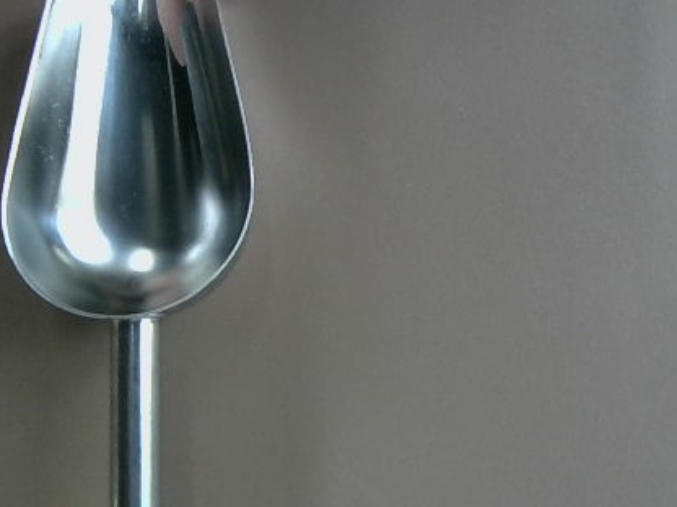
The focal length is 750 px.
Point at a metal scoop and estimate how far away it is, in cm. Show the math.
Location: (127, 203)
Opposite edges: (7, 245), (204, 289)
Span in pixels = sqrt((204 - 7)^2 + (289 - 245)^2) = 202 px
Physical span: about 7.7 cm
Distance = focal length * physical span / span in pixels = 750 * 7.7 / 202 = 28.6 cm
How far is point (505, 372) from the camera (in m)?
0.326
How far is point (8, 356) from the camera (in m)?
0.330
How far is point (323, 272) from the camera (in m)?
0.327
